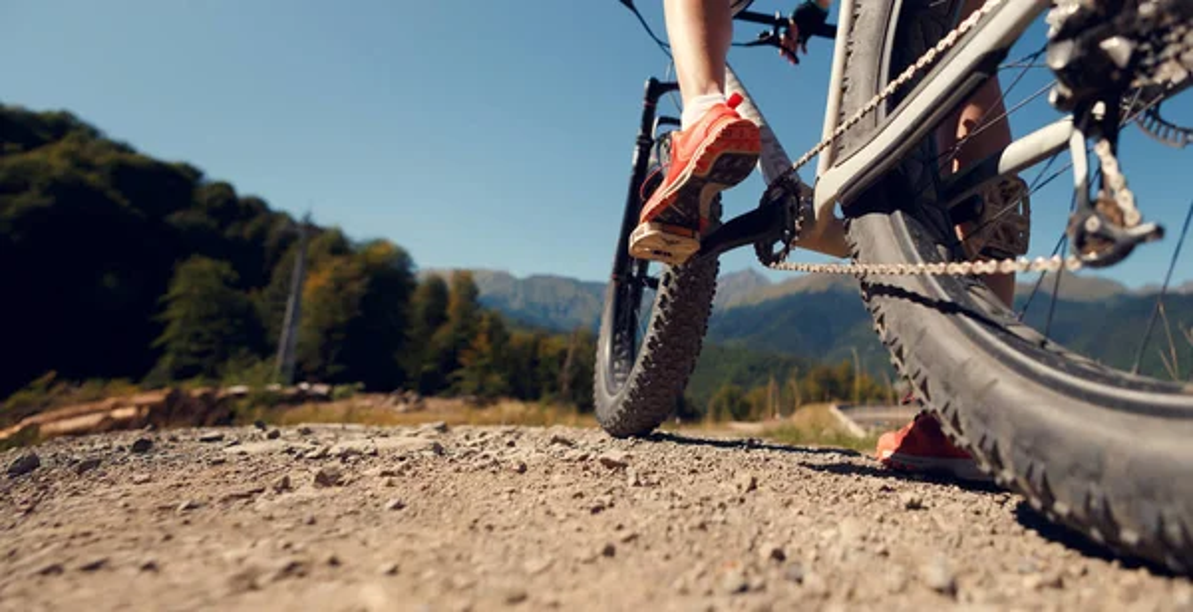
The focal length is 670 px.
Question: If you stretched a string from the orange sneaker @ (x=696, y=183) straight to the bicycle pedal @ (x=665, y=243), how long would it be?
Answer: The actual distance between the orange sneaker @ (x=696, y=183) and the bicycle pedal @ (x=665, y=243) is close to 10.8 cm.

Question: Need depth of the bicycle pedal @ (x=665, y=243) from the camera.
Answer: The camera's distance to the bicycle pedal @ (x=665, y=243) comes out to 98.0 cm.

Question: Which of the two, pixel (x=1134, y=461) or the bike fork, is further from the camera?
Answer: From the camera's viewpoint, the farther of pixel (x=1134, y=461) and the bike fork is the bike fork.

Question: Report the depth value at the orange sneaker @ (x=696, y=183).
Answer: The z-distance from the camera to the orange sneaker @ (x=696, y=183) is 91.1 cm.

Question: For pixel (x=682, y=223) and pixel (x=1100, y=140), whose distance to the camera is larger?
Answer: In this photo, of pixel (x=682, y=223) and pixel (x=1100, y=140), the more distant one is pixel (x=682, y=223).

